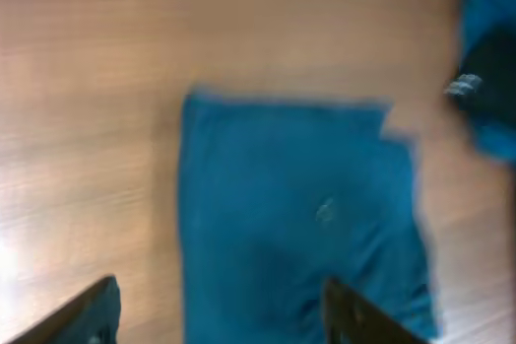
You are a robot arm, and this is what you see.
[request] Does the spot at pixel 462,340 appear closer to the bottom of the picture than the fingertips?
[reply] Yes.
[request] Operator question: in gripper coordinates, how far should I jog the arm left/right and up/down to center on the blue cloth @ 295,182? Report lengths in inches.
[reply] Right 3 inches, then down 3 inches.
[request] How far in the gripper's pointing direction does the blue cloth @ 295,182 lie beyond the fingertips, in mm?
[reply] Approx. 213 millimeters.
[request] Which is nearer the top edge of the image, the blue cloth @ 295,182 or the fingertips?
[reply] The blue cloth @ 295,182.
